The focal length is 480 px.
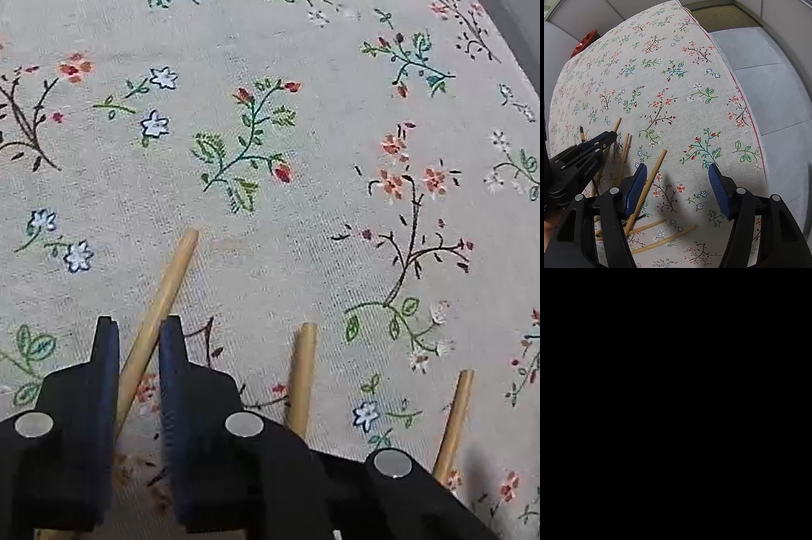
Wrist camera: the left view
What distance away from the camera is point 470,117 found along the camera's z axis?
177 millimetres

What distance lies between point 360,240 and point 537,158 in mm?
106

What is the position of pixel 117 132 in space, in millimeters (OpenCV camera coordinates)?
(-44, -41, 133)

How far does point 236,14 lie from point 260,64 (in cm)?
2.3

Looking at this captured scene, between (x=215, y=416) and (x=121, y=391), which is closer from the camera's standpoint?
(x=215, y=416)

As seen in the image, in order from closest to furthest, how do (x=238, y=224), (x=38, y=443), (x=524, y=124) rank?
(x=38, y=443) < (x=238, y=224) < (x=524, y=124)

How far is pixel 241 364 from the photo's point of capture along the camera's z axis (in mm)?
130

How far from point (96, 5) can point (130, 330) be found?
111 millimetres

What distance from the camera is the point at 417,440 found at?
14.1 centimetres

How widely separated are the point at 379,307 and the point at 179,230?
65 mm

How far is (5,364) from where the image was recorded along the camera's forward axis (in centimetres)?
11.0

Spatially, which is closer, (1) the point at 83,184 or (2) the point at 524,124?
(1) the point at 83,184

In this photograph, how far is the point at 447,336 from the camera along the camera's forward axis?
152mm

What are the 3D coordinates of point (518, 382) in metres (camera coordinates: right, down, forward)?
(0.095, 0.043, 0.158)

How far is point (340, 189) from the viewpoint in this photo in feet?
0.495

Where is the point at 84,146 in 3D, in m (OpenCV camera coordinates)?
(-0.054, -0.036, 0.129)

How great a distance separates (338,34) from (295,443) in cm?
14.9

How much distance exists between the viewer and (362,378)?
0.140 m

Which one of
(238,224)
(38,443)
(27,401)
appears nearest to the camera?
(38,443)

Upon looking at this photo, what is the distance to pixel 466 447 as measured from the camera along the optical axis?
0.479ft

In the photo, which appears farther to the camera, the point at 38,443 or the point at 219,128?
the point at 219,128

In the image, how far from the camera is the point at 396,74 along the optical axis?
0.171m

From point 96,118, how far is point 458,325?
13.5 centimetres
